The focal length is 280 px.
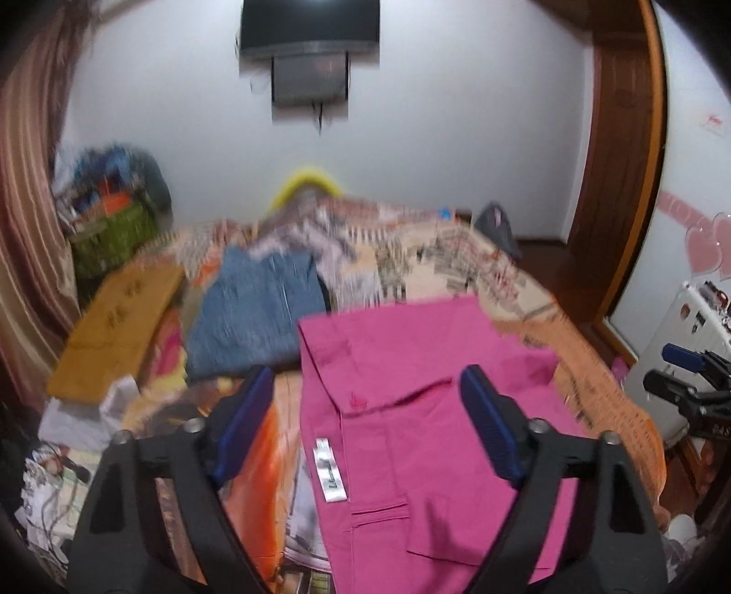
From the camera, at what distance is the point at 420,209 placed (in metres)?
1.726

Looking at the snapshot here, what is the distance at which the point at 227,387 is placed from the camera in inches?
13.87

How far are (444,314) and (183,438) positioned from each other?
0.424 meters

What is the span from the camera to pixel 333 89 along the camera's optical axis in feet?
3.776

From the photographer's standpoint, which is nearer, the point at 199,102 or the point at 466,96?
the point at 199,102

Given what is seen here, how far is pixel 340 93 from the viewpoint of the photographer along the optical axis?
3.840 ft

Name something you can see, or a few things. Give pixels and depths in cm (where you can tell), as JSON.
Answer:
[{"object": "yellow-brown board", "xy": [119, 329]}, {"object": "white label", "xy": [330, 470], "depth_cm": 21.7}]

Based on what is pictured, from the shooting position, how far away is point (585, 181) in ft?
5.329

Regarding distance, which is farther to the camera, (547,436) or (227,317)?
(227,317)

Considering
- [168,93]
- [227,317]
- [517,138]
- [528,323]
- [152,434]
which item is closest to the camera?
[152,434]

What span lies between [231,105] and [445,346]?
158.0cm

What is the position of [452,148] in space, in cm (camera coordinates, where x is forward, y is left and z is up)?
(150.9, -52.5, 90.4)

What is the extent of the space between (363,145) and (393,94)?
1.160 feet

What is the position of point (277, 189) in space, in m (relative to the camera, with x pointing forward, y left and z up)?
(1.481, 0.516, 0.607)

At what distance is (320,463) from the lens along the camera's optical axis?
0.733 ft

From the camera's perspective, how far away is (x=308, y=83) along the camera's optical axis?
3.634ft

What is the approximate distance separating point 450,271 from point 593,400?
1.217 feet

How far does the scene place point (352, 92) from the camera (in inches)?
48.54
